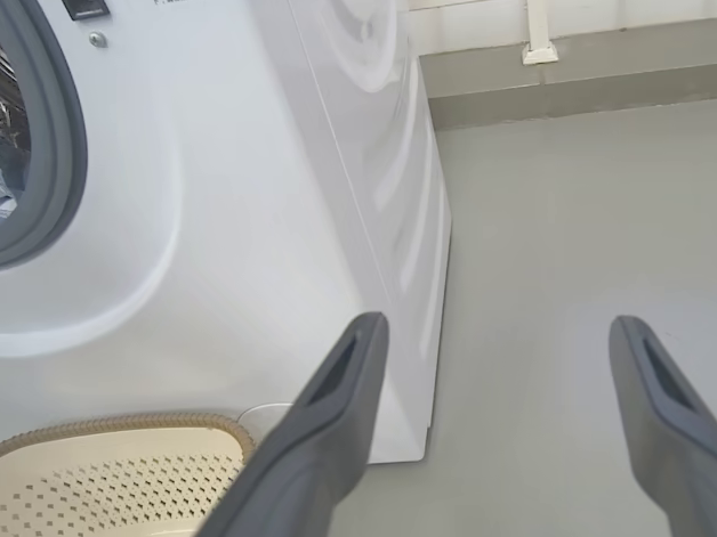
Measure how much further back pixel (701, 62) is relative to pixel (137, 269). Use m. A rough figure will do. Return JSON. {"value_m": 0.50}
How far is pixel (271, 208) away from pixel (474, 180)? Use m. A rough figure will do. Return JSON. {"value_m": 0.66}
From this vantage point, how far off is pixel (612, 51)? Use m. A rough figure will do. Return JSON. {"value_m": 1.07}
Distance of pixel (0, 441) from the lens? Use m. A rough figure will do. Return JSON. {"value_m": 0.57}
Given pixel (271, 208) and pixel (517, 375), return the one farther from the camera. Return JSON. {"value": "pixel (517, 375)"}
